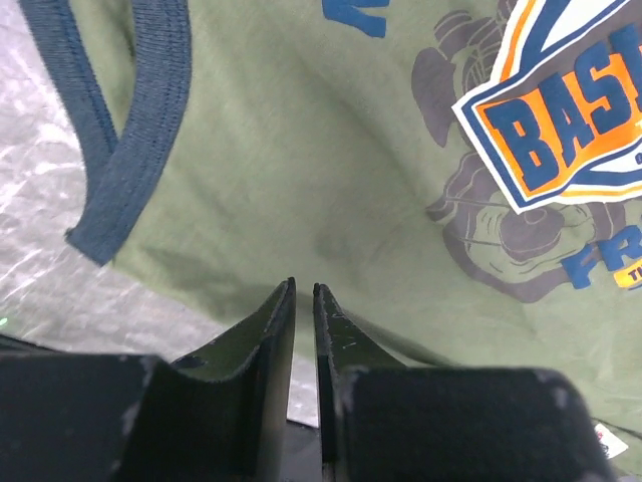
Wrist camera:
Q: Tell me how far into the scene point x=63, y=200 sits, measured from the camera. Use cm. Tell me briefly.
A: It's 16.0 cm away.
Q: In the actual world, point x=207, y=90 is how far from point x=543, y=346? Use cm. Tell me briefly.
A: Around 22.7 cm.
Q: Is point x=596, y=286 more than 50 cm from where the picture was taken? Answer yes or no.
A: No
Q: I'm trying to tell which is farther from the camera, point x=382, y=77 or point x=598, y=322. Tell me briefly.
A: It's point x=598, y=322.
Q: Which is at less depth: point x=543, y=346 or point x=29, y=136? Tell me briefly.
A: Point x=29, y=136 is the nearer one.
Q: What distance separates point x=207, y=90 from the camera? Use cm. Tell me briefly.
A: I'd say 13.4 cm.
